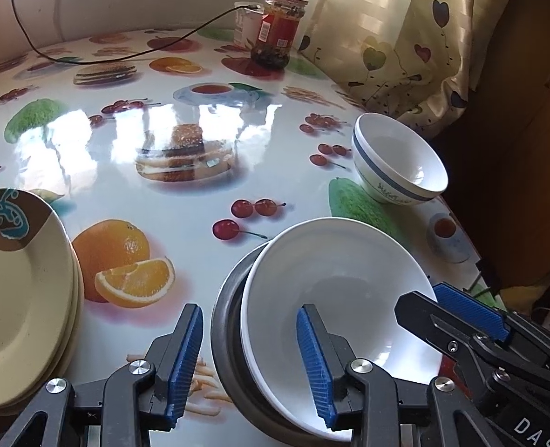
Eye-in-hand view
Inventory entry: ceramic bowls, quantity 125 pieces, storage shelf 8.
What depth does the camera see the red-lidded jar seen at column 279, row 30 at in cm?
37.0 cm
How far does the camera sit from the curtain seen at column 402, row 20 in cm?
42.4 cm
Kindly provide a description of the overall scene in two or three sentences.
The photograph shows a table covered with a glossy cloth printed with images of food and drink. Several pieces of tableware rest upon it, with a jar near the far edge and patterned fabric hanging beside the table. A robotic gripper occupies the lower part of the view.
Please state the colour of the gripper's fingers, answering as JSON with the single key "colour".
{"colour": "black"}
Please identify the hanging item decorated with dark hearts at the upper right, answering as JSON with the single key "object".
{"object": "curtain"}
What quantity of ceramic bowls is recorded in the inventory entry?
125 pieces
